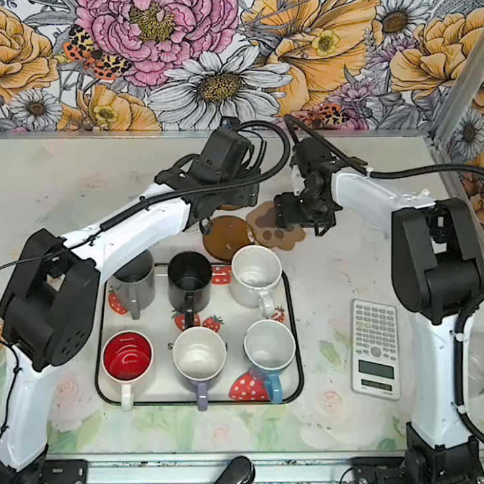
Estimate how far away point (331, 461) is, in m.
0.791
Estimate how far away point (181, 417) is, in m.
0.822
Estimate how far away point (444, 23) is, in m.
1.062
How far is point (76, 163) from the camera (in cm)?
128.0
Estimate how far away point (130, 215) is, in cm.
60.8
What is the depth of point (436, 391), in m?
0.628
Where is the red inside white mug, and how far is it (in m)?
(127, 356), 0.860 m
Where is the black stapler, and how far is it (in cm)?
(240, 475), 70.9 cm
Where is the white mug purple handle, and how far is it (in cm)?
(198, 353), 87.8 cm
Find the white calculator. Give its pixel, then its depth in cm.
(376, 358), 86.8 cm
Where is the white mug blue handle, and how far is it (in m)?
(268, 344), 0.865 m
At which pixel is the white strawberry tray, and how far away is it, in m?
(226, 349), 0.803 m
